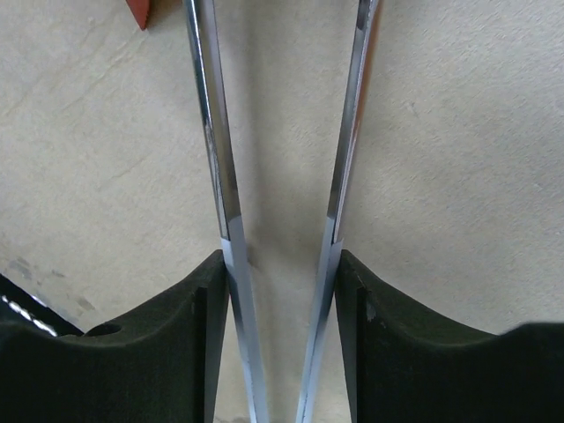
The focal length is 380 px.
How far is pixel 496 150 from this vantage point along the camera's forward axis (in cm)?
12.6

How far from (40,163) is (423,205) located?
158mm

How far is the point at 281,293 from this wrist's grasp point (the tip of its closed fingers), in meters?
0.023

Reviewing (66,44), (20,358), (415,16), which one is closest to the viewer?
(20,358)

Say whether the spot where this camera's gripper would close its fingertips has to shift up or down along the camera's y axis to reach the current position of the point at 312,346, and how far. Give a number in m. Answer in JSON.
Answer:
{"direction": "down", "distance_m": 0.040}

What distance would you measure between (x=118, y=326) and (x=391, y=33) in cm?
11.3

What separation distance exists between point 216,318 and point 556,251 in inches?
4.81

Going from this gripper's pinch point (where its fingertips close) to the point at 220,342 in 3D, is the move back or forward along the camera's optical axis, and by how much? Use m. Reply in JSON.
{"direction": "back", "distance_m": 0.024}

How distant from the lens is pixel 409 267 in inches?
5.83

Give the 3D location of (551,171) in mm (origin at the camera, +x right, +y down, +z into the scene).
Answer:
(90, -13, 125)

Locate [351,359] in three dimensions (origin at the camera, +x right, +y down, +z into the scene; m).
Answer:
(0.020, 0.044, 0.111)

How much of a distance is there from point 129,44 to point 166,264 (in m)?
0.090

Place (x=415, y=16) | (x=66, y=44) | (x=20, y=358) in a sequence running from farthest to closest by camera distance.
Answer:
(x=66, y=44), (x=415, y=16), (x=20, y=358)

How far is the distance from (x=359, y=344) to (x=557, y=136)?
9.4 cm

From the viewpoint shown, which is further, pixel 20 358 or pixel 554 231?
pixel 554 231

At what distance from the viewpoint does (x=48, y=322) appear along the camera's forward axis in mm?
196

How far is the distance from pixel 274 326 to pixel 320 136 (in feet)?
0.289

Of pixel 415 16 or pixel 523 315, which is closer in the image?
pixel 415 16

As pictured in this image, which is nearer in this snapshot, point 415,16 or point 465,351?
point 465,351

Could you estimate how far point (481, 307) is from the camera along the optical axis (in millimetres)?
149

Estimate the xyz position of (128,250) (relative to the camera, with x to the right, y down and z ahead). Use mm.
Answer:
(-69, 18, 171)

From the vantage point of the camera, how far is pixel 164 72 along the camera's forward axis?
13.8cm

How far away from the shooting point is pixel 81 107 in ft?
0.490

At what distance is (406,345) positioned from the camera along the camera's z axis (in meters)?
0.061

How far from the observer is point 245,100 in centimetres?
13.6

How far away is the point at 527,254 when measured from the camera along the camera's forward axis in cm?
13.7

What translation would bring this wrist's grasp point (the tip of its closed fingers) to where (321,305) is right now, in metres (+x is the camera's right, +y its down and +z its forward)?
(0.015, 0.019, 0.000)
